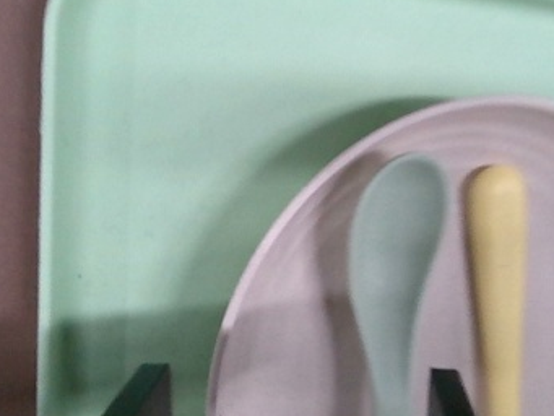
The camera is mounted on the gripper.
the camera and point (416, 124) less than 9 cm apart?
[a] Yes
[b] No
b
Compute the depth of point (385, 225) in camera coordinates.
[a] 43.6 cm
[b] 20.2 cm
b
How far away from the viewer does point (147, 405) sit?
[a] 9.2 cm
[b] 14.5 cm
b
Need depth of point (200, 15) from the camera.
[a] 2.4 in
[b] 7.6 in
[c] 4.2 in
b
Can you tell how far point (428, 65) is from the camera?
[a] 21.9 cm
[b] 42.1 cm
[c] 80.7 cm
a
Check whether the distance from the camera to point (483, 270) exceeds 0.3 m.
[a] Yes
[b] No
b
